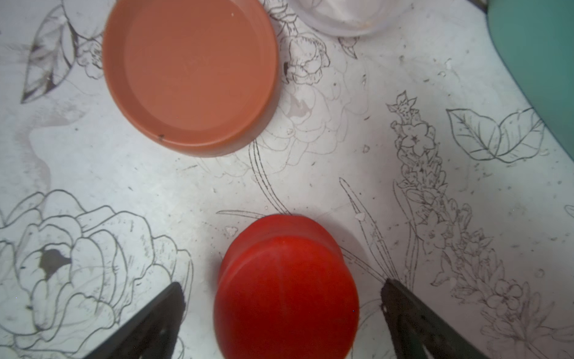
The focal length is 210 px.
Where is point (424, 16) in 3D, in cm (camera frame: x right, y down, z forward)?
(8.2, -9.1, 12.4)

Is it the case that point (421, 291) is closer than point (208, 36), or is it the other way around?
point (208, 36)

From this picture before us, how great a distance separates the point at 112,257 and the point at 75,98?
0.271ft

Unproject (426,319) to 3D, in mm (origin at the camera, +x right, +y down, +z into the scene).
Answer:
(47, 44, 71)

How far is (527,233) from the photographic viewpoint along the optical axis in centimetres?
13.2

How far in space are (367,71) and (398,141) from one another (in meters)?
0.04

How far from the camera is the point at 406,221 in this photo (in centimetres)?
12.5

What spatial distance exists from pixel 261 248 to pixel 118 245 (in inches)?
3.32

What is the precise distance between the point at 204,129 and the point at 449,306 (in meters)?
0.17

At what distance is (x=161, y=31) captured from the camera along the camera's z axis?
0.09 meters

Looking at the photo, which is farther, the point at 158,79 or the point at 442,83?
the point at 442,83

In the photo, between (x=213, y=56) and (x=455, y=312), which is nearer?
(x=213, y=56)

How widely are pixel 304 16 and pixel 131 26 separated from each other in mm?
86

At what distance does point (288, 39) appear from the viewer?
0.12 metres

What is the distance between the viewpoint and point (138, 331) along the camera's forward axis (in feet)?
0.22

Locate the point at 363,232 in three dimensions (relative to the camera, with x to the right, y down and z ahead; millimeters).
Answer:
(45, 29, 123)

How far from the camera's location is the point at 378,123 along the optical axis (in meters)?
0.12

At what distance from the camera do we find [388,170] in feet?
0.41

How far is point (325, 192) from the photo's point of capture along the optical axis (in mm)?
121

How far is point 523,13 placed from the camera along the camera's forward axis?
4.24 inches
